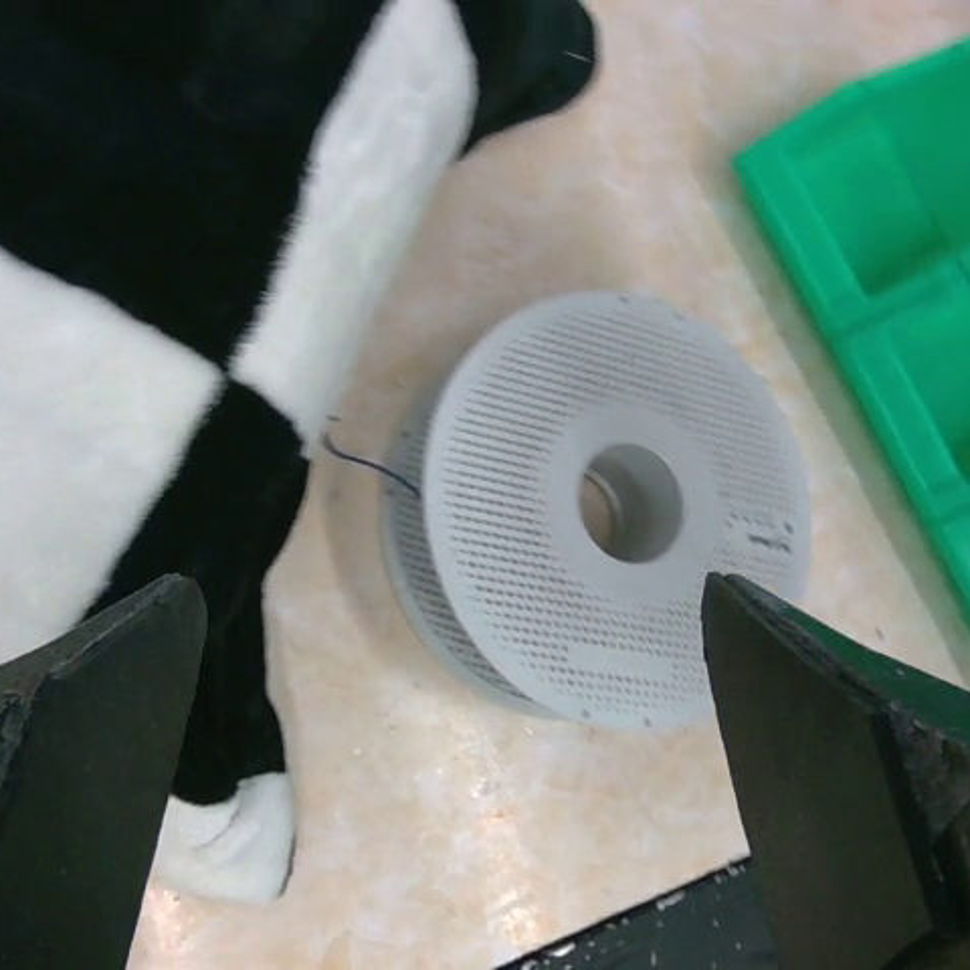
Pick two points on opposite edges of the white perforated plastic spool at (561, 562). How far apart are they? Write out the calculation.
True span ≈ 20.8 cm
Edge pixels: (472, 684), (724, 340)
Span in pixels = √((724 - 472)² + (684 - 340)²) = 426 px
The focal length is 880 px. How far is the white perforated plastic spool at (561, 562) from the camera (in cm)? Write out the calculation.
Depth = focal length × true span / span in pixels = 880 × 20.8 / 426 = 43.0 cm
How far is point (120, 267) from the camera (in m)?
0.233
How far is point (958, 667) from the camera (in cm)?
53.3
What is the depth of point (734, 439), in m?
0.420
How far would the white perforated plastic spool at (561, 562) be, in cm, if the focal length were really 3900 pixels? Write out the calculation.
Depth = focal length × true span / span in pixels = 3900 × 20.8 / 426 = 190.4 cm
